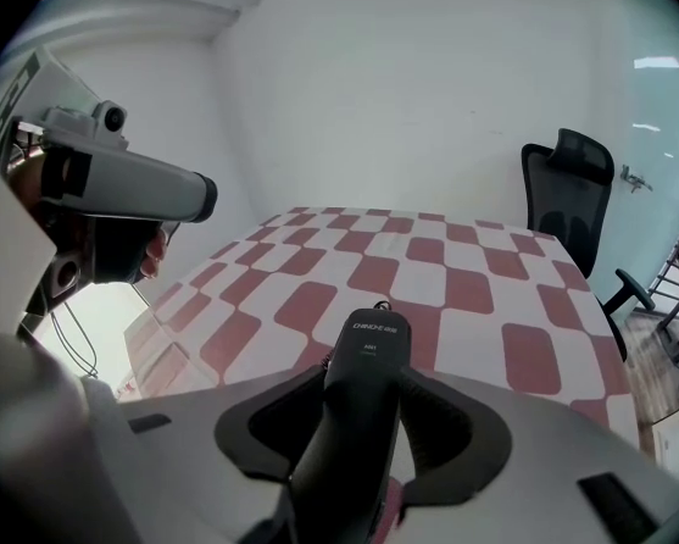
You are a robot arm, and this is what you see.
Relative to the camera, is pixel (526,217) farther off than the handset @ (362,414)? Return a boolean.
true
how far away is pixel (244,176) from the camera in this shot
The camera sees pixel (244,176) at a depth of 129.1 centimetres.
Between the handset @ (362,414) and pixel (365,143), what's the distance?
The distance of the handset @ (362,414) from pixel (365,143) is about 105.5 centimetres.
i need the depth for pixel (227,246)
Pixel (227,246) is at a depth of 46.2 centimetres.
